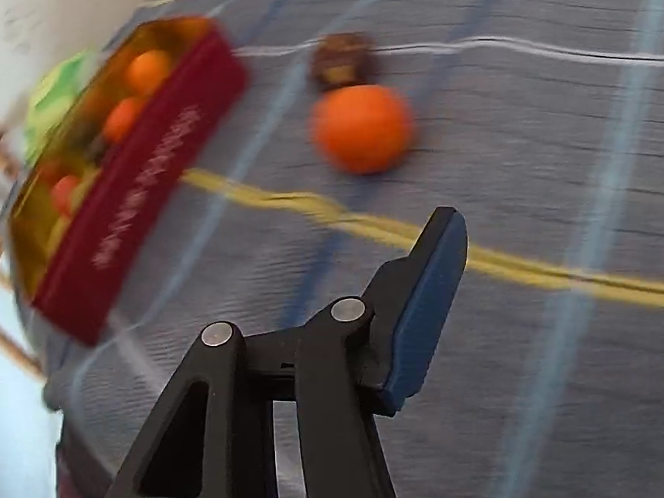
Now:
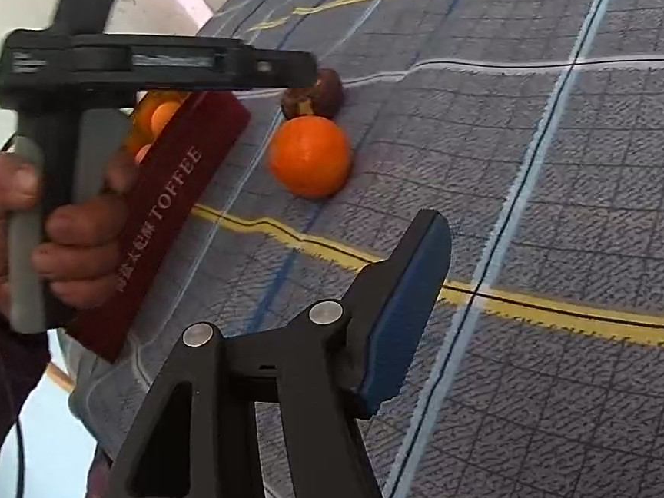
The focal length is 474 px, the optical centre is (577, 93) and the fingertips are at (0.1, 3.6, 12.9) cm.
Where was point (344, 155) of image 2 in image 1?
[405, 131]
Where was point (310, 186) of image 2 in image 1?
[367, 160]
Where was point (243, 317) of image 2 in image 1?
[280, 305]
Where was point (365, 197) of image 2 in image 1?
[428, 176]
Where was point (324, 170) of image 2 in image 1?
[387, 146]
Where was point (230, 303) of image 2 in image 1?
[261, 290]
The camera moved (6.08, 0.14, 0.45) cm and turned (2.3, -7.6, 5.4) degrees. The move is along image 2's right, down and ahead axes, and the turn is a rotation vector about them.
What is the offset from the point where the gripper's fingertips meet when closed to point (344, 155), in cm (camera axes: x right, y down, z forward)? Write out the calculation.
In image 1: (405, 131)
Lens distortion: too large to triangulate
Estimated depth ≈ 19.7 cm
Right of the camera ≈ -10.7 cm
Down from the camera ≈ 2.9 cm
Offset = (right, down, depth) - fingertips = (-10.7, 2.9, 19.7) - (0.1, 3.6, 12.9) = (-10.8, -0.7, 6.8) cm
If I closed now, would that point be between the fingertips? no
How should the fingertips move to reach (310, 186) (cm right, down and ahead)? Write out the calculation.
In image 1: (367, 160)
Lens distortion: too large to triangulate
Estimated depth ≈ 18.7 cm
Right of the camera ≈ -12.1 cm
Down from the camera ≈ 4.2 cm
Offset = (right, down, depth) - fingertips = (-12.1, 4.2, 18.7) - (0.1, 3.6, 12.9) = (-12.2, 0.6, 5.8) cm
If I closed now, would that point be between the fingertips? no
